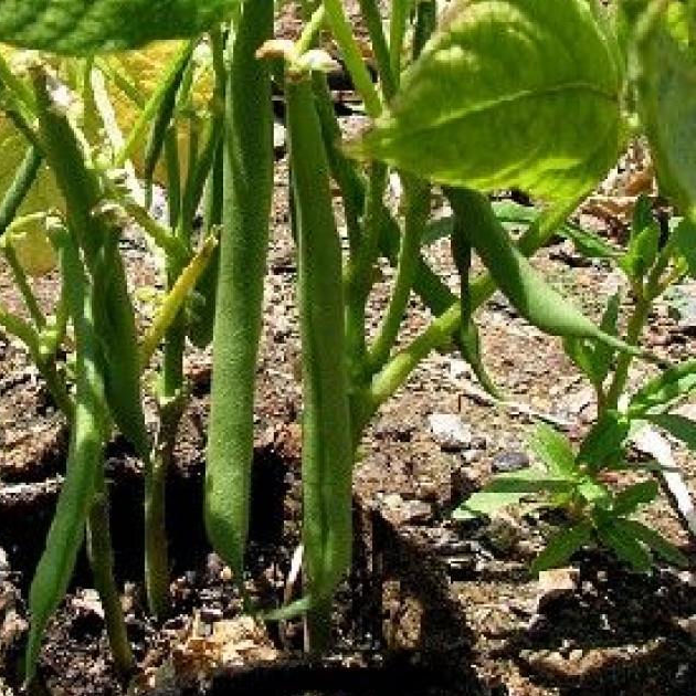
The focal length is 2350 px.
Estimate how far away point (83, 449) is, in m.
0.523
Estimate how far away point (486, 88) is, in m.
0.400
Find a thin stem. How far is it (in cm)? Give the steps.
Position in the image: (449, 322)
Endpoints: (351, 421), (583, 196)
Size in pixels = sqrt((583 - 351)^2 + (421 - 196)^2) = 323 px
Physical size: about 7.4 cm
Depth = focal length * physical size / size in pixels = 2350 * 7.4 / 323 = 53.8 cm
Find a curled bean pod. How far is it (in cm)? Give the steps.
Position in the image: (78, 457)
Endpoints: (29, 679), (65, 229)
Size in pixels = sqrt((65 - 29)^2 + (679 - 229)^2) = 451 px
Physical size: about 10.1 cm
Depth = focal length * physical size / size in pixels = 2350 * 10.1 / 451 = 52.6 cm
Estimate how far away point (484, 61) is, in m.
0.400
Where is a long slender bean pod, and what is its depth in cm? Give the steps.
Position in the image: (322, 367)
Endpoints: (304, 75), (326, 645)
Size in pixels = sqrt((326 - 304)^2 + (645 - 75)^2) = 570 px
Physical size: about 12.6 cm
Depth = focal length * physical size / size in pixels = 2350 * 12.6 / 570 = 51.9 cm
